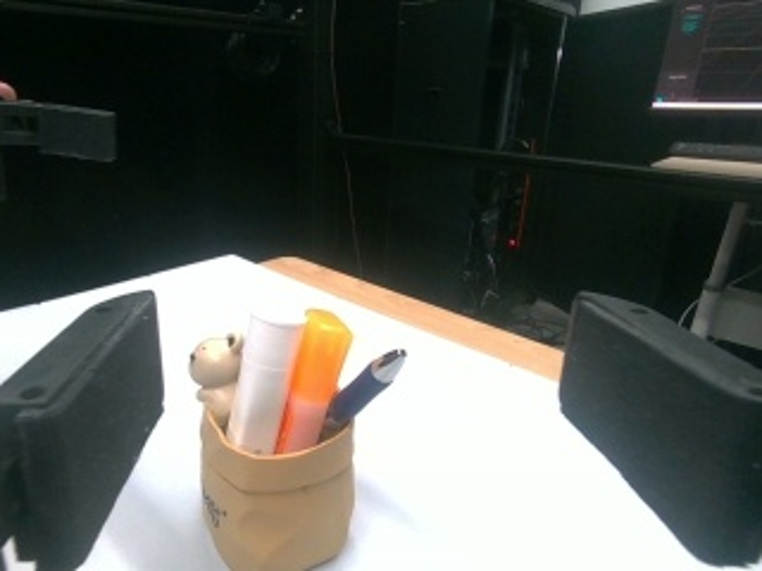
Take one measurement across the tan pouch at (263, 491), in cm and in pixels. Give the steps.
Real size ≈ 6.9 cm
Edges: (203, 491), (353, 491)
Size in the image = 353 - 203 = 150 px
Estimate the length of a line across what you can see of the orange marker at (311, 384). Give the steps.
Real size ≈ 1.9 cm
Edges: (292, 379), (334, 390)
Size in the image = √((334 - 292)² + (390 - 379)²) = 43 px
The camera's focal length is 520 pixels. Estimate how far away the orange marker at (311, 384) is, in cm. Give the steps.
Depth = focal length · real size / size in the image = 520 · 1.9 / 43 = 23.0 cm
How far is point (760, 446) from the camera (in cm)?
6.3
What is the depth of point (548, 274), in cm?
204.8
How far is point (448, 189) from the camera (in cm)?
157.9
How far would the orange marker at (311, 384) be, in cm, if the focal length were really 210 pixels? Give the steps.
Depth = focal length · real size / size in the image = 210 · 1.9 / 43 = 9.3 cm
